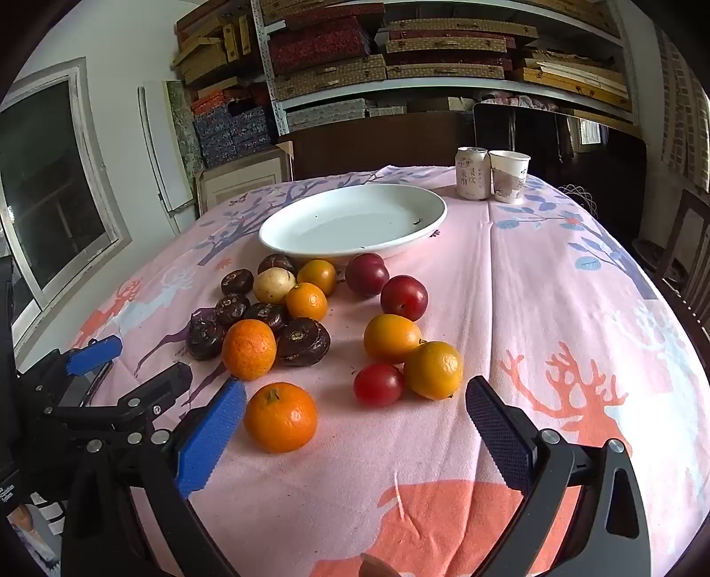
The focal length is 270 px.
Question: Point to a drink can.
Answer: (x=473, y=173)

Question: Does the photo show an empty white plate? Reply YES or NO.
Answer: YES

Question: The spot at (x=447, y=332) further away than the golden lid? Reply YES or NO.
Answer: no golden lid visible

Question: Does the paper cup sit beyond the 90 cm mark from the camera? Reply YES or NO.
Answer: NO

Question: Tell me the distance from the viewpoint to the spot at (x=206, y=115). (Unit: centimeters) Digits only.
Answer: 115.6

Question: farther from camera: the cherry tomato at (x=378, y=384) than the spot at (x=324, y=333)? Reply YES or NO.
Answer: NO

